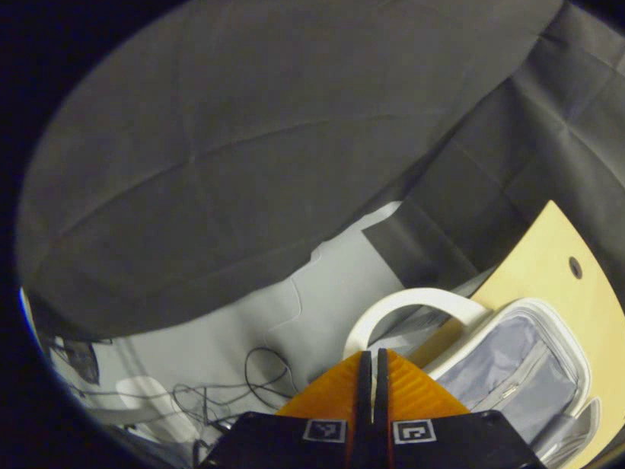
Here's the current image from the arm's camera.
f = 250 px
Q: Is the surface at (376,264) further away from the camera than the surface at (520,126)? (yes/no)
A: yes
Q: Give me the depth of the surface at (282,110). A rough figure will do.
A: 448 mm
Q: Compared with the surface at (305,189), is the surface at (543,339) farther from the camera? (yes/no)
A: no
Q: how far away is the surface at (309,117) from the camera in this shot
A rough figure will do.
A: 496 mm
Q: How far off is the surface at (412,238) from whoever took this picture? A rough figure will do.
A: 1335 mm
